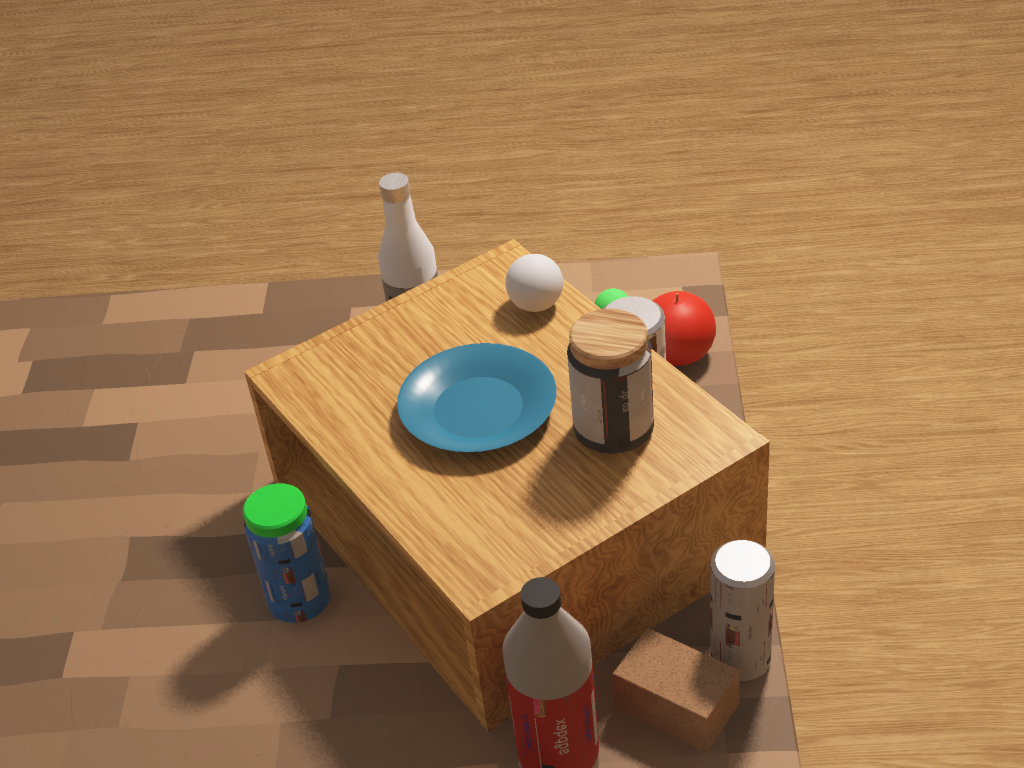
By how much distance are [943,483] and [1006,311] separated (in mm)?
458

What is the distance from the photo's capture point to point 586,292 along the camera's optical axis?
69.34 inches

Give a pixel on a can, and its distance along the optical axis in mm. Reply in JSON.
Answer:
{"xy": [742, 607], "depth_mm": 1267}

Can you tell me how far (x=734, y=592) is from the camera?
4.122 feet

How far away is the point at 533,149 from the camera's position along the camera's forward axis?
3.255m

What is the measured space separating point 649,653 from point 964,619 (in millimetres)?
1083

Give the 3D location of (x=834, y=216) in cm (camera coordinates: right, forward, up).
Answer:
(63.3, 298.8, 32.9)

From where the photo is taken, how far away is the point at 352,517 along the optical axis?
4.955 feet

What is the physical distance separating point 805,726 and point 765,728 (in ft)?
2.839

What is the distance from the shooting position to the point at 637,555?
1314mm

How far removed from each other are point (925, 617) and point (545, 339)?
1.041m

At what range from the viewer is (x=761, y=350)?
8.907 feet

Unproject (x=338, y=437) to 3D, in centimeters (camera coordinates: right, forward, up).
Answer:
(-15.9, 139.5, -4.9)

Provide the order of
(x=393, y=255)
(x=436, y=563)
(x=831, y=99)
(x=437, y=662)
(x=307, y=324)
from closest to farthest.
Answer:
(x=436, y=563) → (x=437, y=662) → (x=393, y=255) → (x=307, y=324) → (x=831, y=99)

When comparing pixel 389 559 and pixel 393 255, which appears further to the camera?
pixel 393 255

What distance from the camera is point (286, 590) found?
1.394 metres

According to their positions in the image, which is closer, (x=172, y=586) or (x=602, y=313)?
(x=602, y=313)

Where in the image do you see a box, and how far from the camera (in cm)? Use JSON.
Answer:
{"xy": [676, 689], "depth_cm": 128.0}

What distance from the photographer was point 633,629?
137.4cm
